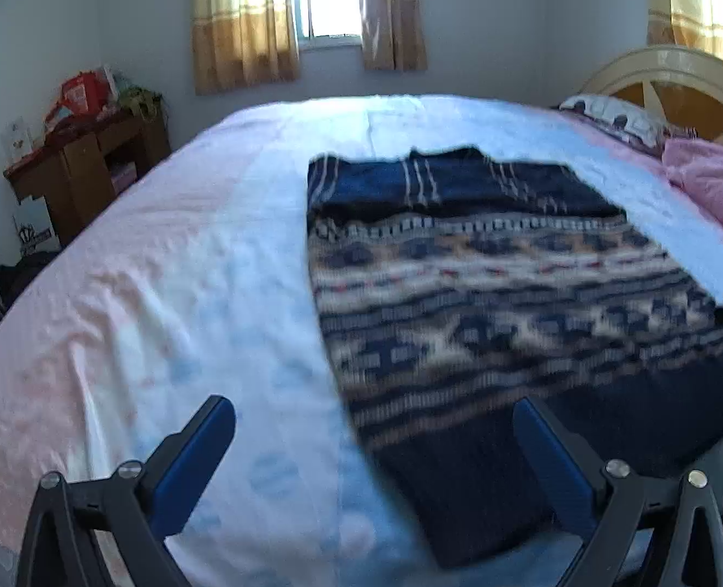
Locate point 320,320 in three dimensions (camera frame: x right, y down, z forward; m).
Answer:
(-0.032, 0.021, 0.257)

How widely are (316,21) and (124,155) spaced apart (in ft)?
5.187

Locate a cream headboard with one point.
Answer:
[708, 89]

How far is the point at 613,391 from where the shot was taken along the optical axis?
0.555ft

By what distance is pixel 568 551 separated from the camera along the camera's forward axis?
10.4cm

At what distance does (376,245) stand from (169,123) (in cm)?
256.8

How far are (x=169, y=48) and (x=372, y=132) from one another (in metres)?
2.178

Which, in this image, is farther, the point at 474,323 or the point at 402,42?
the point at 402,42

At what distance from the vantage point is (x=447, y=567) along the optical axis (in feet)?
0.368

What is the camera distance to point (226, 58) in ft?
5.639

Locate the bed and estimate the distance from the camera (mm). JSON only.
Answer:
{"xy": [208, 280], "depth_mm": 314}

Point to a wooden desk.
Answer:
[88, 164]

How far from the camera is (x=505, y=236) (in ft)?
1.103

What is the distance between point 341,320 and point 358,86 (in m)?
2.203

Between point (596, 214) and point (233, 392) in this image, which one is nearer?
point (233, 392)

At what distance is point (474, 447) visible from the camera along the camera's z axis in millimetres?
157

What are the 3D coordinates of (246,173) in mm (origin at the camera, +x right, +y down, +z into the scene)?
(-220, -230, 582)

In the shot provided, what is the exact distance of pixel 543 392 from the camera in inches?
6.96

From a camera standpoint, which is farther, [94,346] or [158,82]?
[158,82]

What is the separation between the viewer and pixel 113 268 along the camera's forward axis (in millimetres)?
346

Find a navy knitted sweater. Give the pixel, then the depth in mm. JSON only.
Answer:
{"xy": [491, 305], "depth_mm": 251}
